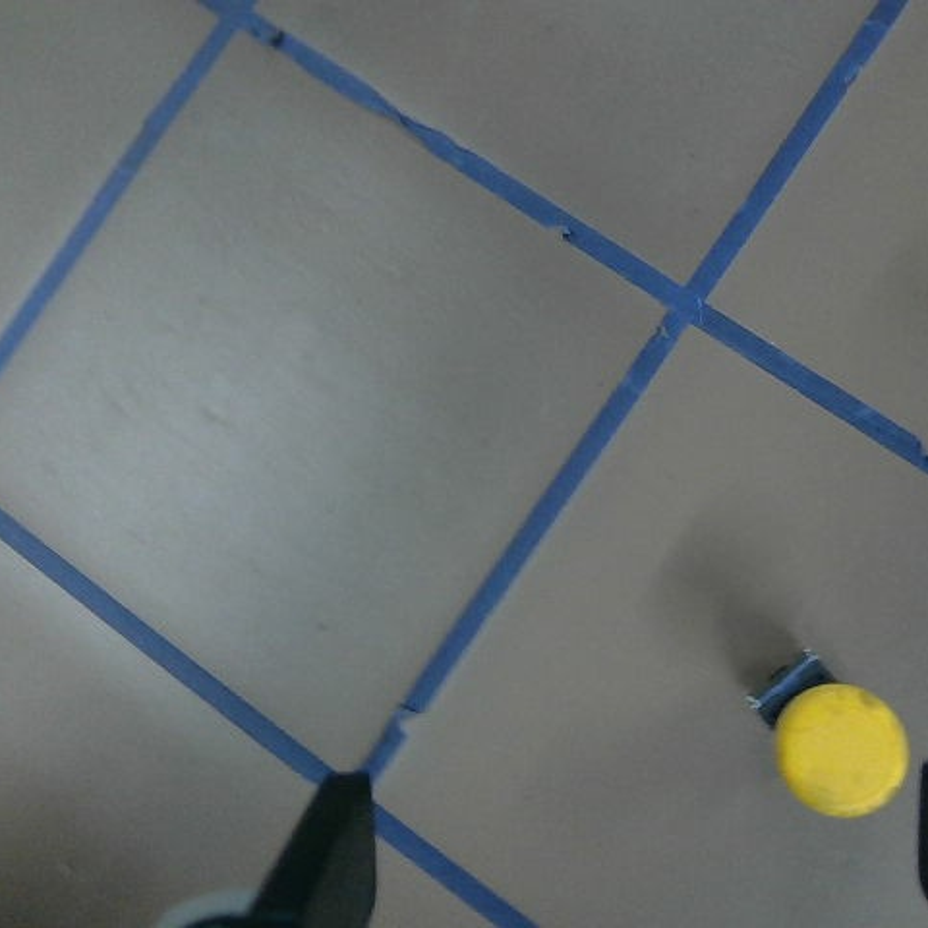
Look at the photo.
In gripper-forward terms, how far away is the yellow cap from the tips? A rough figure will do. Looks like 12 cm.
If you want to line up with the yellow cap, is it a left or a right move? Pretty sure it's right.
